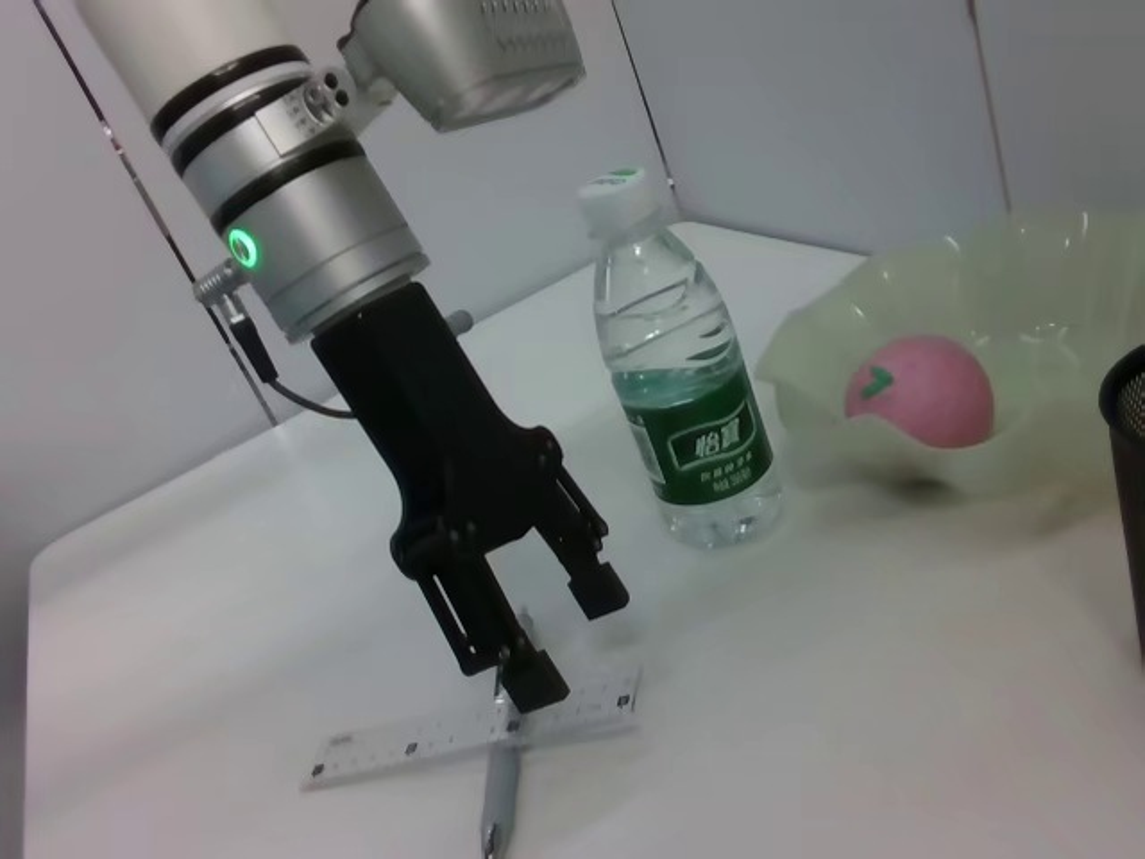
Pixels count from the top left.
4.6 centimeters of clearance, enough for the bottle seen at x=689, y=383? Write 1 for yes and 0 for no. 0
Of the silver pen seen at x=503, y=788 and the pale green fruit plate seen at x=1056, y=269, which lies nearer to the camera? The silver pen
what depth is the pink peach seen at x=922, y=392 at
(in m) 0.475 meters
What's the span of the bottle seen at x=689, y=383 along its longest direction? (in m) 0.180 meters
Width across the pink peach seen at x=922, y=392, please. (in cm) 5.9 centimeters
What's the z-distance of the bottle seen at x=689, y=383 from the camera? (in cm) 47.2 centimeters
